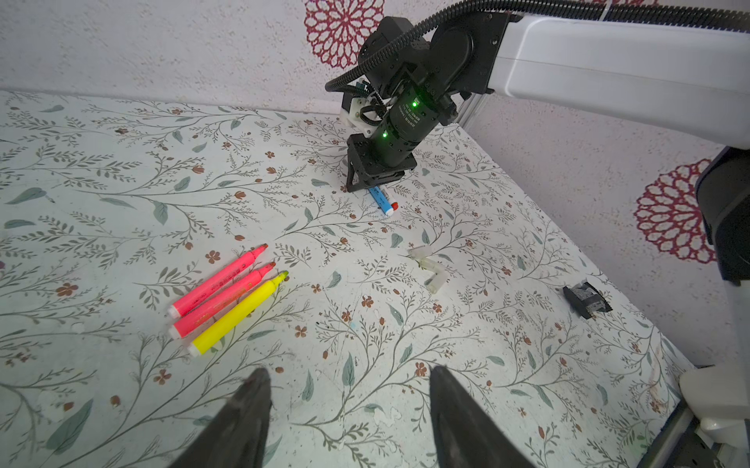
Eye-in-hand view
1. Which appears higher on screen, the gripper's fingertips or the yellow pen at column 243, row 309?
In the image, the yellow pen at column 243, row 309 appears higher than the gripper's fingertips.
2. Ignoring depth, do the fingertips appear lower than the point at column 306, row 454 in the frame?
No.
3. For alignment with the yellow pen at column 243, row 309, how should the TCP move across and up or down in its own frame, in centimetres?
Move the gripper 11.4 cm left and 10.7 cm down.
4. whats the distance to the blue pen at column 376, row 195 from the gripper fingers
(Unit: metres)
The blue pen at column 376, row 195 is 0.391 m away.
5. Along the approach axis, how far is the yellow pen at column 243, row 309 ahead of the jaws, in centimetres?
15.6 cm in the pointing direction.
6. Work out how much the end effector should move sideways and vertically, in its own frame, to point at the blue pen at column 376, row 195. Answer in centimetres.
The alignment correction needed for the blue pen at column 376, row 195 in the tool frame is 4.6 cm right and 6.9 cm down.
